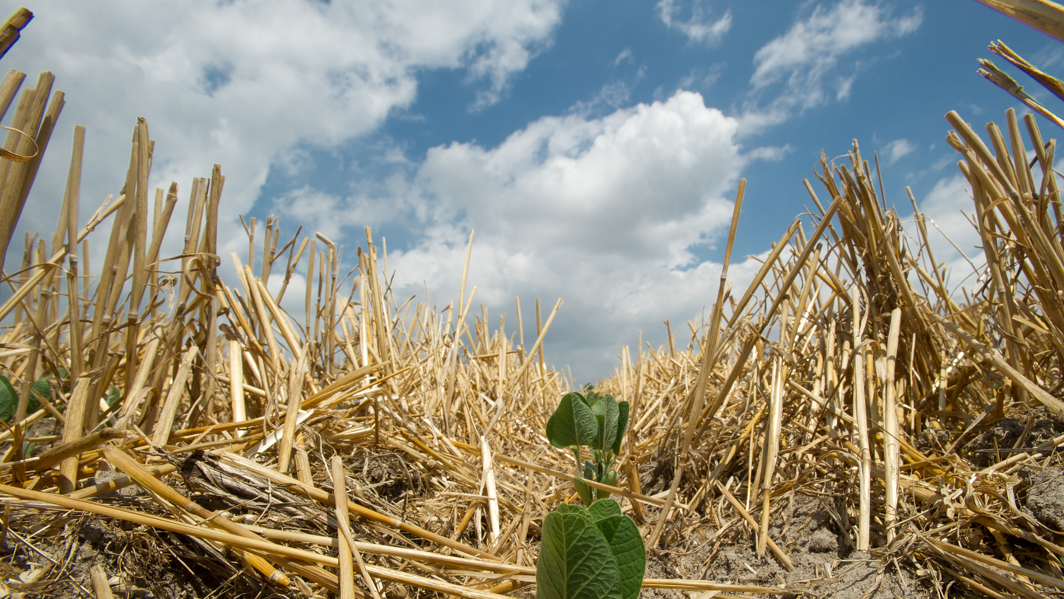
Of the pair the small green leaf cluster at (x=590, y=434) and the green leaf at (x=578, y=575), the one farther out is the small green leaf cluster.
Of the pair the surface at (x=191, y=580) and the surface at (x=199, y=258), the one farther out is the surface at (x=199, y=258).
Of the pair the surface at (x=864, y=317) and the surface at (x=987, y=517), the one farther out is the surface at (x=864, y=317).
distance from the small green leaf cluster at (x=590, y=434) to the green leaf at (x=578, y=575) is roughly 14.5 cm
A straight line from the surface at (x=987, y=517) to the surface at (x=191, y=580) would be 30.1 cm long.
The distance from the surface at (x=199, y=258) to the surface at (x=864, y=317) is 34.6 cm.
